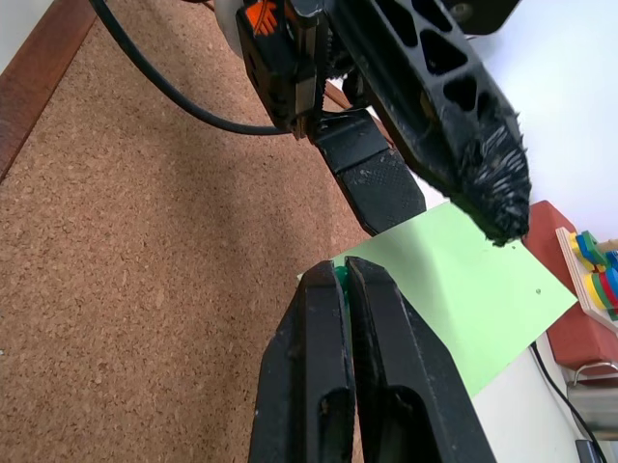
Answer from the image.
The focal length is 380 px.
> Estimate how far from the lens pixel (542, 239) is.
Pixel (542, 239) sits about 22.0 in away.
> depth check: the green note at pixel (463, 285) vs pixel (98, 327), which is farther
I think pixel (98, 327).
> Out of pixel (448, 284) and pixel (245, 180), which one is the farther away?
Pixel (245, 180) is more distant.
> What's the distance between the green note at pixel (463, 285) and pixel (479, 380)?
1.1 in
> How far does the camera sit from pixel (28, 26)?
Around 7.0 in.
